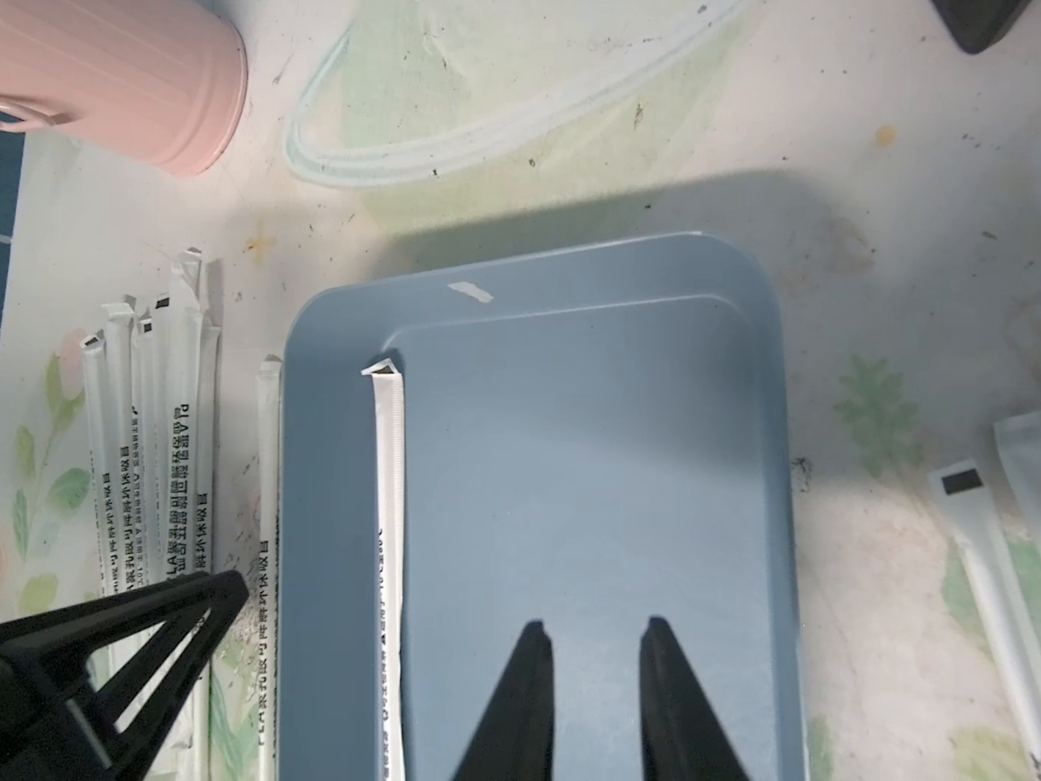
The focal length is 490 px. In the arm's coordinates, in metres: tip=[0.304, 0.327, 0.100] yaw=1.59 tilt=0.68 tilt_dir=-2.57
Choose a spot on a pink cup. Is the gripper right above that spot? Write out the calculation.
Pink cup: pixel (27, 25)
Spot straight below the gripper: (680, 536)
Offset right in the image ≈ -0.251 m
Offset up in the image ≈ 0.188 m
Image right, in the arm's axes = (cos(yaw), sin(yaw)) = (cos(1.59), sin(1.59)) = (-0.019, 1.000)
Image up, in the arm's axes = (-sin(yaw), cos(yaw)) = (-1.000, -0.019)
Move = offset right * image right + offset up * image up = -0.251 * (-0.019, 1.000) + 0.188 * (-1.000, -0.019) = (-0.183, -0.255) m
New position = tip + move = (0.304, 0.327) + (-0.183, -0.255) = (0.121, 0.072) m
Length of the move = sqrt((-0.183)^2 + (-0.255)^2) = 0.314 m
Lined up (within 0.02 m)? 0.314 >= 0.02, so no
